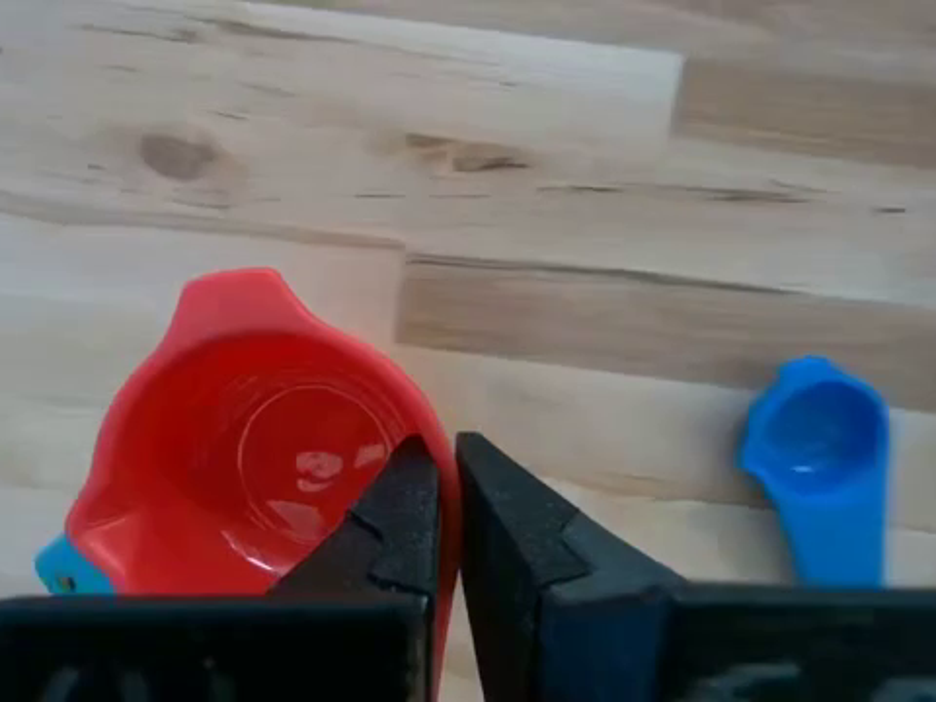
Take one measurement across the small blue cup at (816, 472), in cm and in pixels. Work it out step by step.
True size ≈ 6.0 cm
Endpoints: (739, 469), (889, 475)
Apparent size = √((889 - 739)² + (475 - 469)²) = 150 px
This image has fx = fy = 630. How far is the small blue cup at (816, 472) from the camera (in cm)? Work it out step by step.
Depth = focal length · true size / apparent size = 630 · 6.0 / 150 = 25.2 cm
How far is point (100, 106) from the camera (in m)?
0.265
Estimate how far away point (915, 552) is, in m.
0.280
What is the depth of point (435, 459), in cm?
9.3
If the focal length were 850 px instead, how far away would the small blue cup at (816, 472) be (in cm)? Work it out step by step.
Depth = focal length · true size / apparent size = 850 · 6.0 / 150 = 34.0 cm
